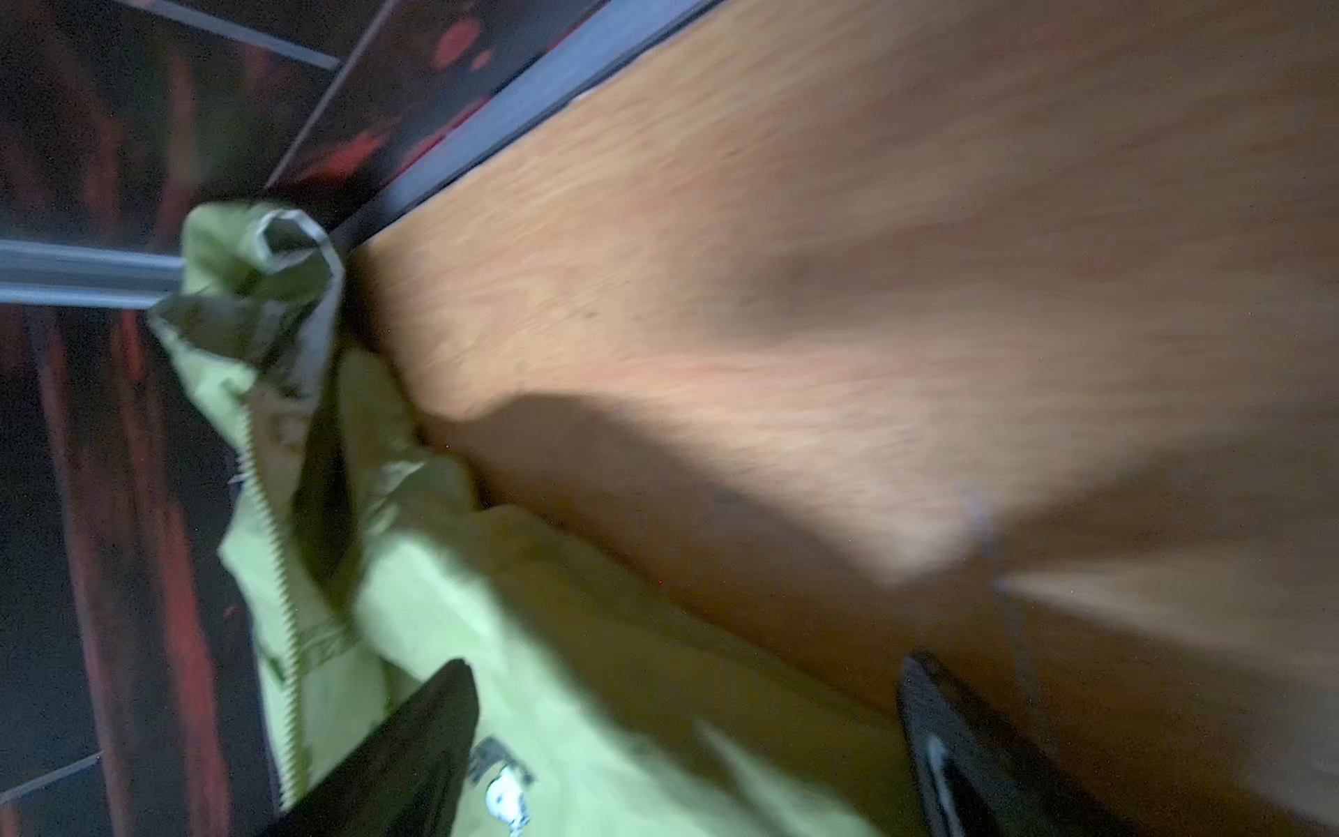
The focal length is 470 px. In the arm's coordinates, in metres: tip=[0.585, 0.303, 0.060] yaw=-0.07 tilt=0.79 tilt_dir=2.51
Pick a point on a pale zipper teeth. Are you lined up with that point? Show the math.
Pale zipper teeth: at (295, 774)
Where the gripper would land if it went straight down: (784, 597)
Error right in the image ~ -0.022 m
Error up in the image ~ 0.007 m, after correcting for the viewing angle (in raw pixels, the point is below the landing spot)
Image right, in the arm's axes = (cos(yaw), sin(yaw)) = (cos(-0.07), sin(-0.07)) = (0.998, -0.070)
Image up, in the arm's axes = (-sin(yaw), cos(yaw)) = (0.070, 0.998)
Move = error right * image right + error up * image up = -0.022 * (0.998, -0.070) + 0.007 * (0.070, 0.998) = (-0.021, 0.009) m
Target = tip + move = (0.585, 0.303) + (-0.021, 0.009) = (0.564, 0.312) m
Length of the move = sqrt((-0.021)**2 + 0.009**2) = 0.023 m
Lined up (within 0.02 m)? 0.023 >= 0.02, so no
